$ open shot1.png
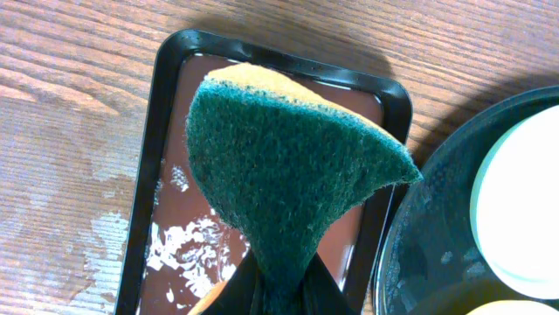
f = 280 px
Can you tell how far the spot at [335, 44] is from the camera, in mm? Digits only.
244

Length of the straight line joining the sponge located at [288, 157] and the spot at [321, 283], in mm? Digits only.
32

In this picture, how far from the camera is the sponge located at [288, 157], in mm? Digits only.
66

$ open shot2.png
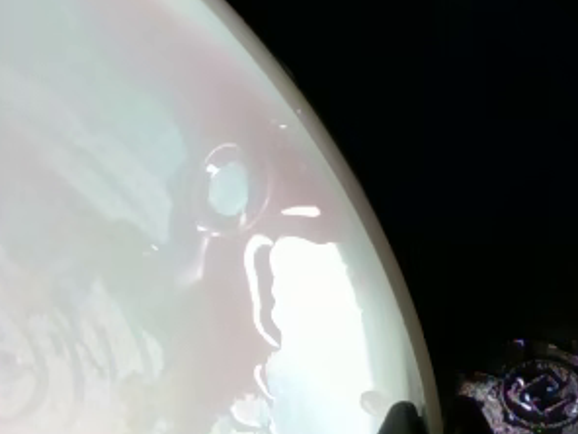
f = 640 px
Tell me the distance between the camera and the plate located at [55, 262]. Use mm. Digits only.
115

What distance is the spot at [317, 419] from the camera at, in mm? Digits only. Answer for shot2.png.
106

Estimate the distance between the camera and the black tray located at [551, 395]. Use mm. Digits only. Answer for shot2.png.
95

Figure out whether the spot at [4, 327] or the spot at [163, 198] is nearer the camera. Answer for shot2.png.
spot at [163, 198]

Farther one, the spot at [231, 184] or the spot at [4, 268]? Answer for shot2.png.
spot at [4, 268]

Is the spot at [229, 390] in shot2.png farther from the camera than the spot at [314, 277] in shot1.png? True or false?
True.

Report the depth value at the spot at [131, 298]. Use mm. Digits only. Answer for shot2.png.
112

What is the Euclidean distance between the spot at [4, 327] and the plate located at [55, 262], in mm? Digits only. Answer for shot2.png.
19

